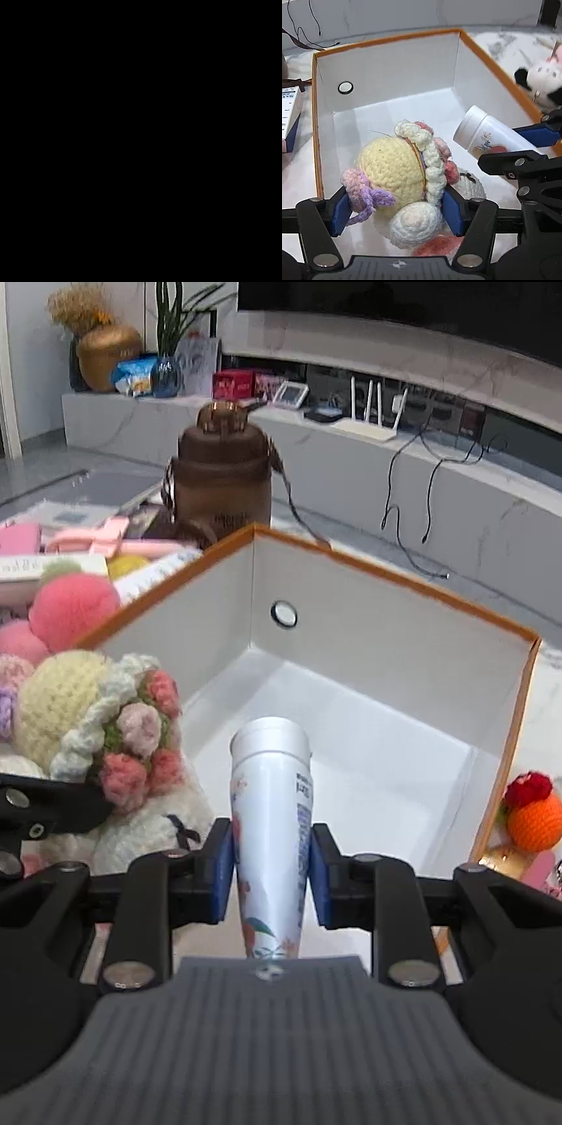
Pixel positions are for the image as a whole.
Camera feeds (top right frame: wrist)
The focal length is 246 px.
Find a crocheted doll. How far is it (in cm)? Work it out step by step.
Location: (397, 170)
Opposite edges: (356, 161), (440, 198)
Span in pixels = sqrt((440 - 356)^2 + (198 - 161)^2) = 92 px
Real span: about 5.4 cm
Distance = focal length * real span / span in pixels = 246 * 5.4 / 92 = 14.4 cm
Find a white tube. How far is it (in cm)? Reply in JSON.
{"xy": [486, 135], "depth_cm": 17.2}
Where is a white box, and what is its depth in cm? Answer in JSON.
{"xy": [391, 68], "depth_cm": 35.4}
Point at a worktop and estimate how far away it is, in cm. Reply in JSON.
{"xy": [506, 49], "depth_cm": 50.6}
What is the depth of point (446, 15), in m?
1.368
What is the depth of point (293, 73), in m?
0.478
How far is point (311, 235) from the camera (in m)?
0.074
